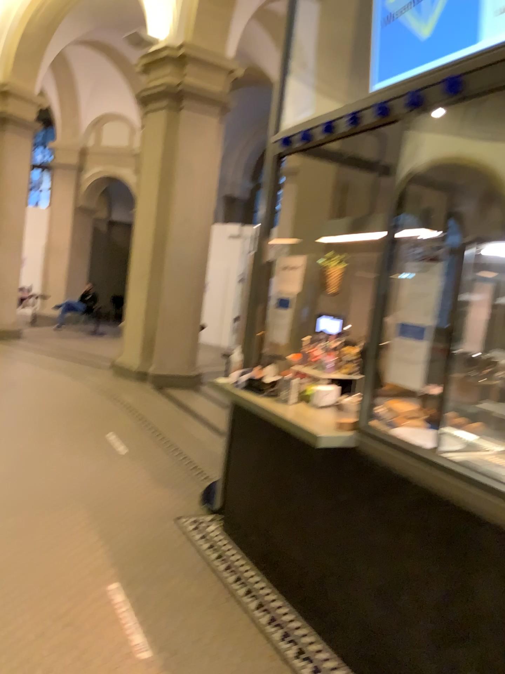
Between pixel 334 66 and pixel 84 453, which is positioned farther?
pixel 84 453

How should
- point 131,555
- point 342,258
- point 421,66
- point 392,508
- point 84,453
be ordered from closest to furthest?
point 392,508 < point 421,66 < point 131,555 < point 342,258 < point 84,453

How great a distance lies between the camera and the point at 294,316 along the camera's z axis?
4.44m

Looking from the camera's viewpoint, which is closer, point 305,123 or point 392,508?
point 392,508

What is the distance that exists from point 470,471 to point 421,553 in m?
0.39

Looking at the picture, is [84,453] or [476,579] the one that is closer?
[476,579]

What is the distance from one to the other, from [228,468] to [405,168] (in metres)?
2.13

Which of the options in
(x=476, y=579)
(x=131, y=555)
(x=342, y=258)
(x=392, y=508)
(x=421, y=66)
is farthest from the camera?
(x=342, y=258)

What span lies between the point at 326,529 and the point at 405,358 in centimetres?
88

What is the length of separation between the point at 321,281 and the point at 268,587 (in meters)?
2.27

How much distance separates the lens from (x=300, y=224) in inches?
178

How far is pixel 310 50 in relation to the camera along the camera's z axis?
459cm

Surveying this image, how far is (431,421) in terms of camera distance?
3.07 meters

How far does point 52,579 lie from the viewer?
2.82 metres

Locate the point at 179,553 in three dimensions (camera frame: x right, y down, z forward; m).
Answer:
(-0.42, 1.29, 3.25)

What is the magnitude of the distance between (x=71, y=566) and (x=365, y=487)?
5.43 feet

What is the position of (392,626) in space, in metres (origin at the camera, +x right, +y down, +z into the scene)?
(0.55, 1.15, 2.18)

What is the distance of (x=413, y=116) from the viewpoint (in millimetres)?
2393

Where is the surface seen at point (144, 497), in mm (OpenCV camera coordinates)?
(-763, 1198, 4004)

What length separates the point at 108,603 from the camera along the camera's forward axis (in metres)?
2.68

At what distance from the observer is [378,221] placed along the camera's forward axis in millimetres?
3773

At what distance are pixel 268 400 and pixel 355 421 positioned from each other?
0.52 meters

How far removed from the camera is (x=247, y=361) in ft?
12.1
